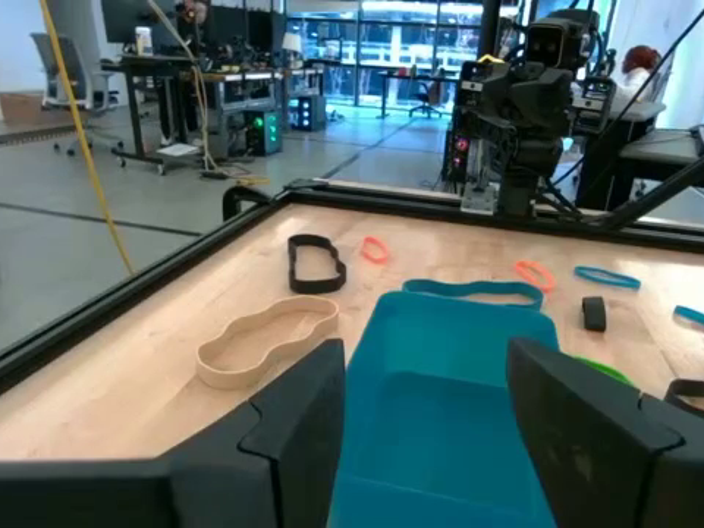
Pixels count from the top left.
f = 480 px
Depth check: which is nearer the camera, the spot at pixel x=203, y=277 or the spot at pixel x=434, y=154? spot at pixel x=203, y=277
camera to the spot at pixel x=329, y=374 distance pls
Use inches. Number only. 3.4
Which is at a greater distance from the camera, the spot at pixel x=546, y=319 or the spot at pixel x=365, y=307? spot at pixel x=365, y=307
